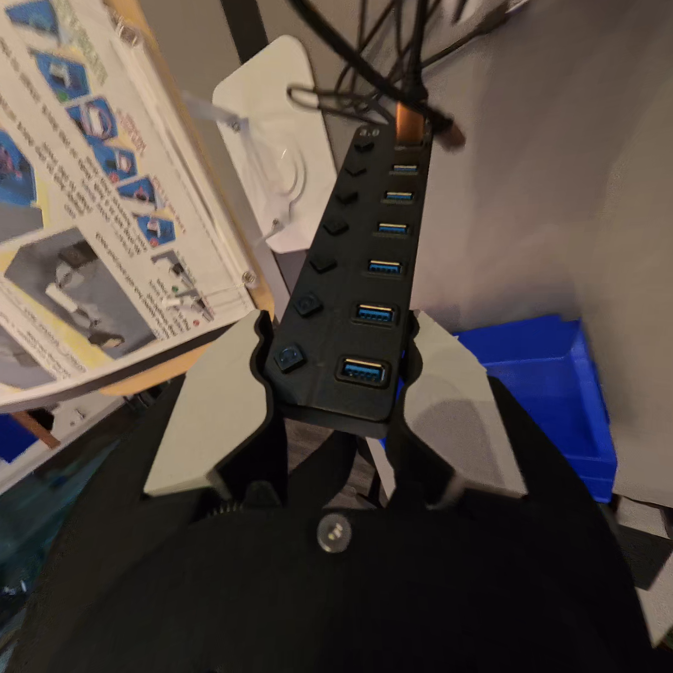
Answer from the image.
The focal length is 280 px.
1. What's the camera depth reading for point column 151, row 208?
Approximately 26.1 centimetres
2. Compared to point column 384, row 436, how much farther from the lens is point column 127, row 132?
Approximately 14.8 centimetres
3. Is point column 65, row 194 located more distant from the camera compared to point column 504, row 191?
No
